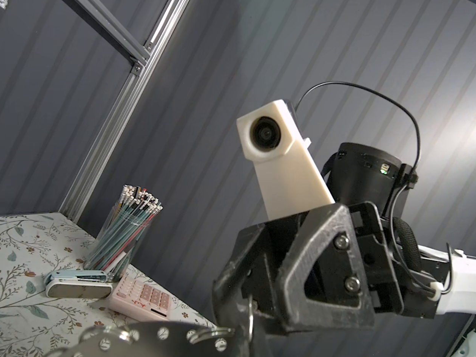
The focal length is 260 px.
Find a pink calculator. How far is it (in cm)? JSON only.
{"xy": [135, 299], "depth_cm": 50.3}
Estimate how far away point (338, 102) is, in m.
0.64
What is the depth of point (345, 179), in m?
0.23
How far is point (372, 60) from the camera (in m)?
0.63
